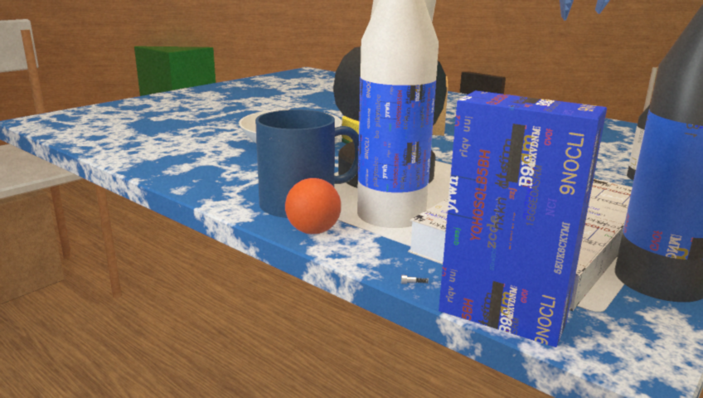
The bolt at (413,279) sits 20 inches from the camera.
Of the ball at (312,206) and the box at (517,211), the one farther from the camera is the ball.
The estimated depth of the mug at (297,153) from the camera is 24 inches.
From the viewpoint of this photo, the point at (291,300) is 76 inches away.
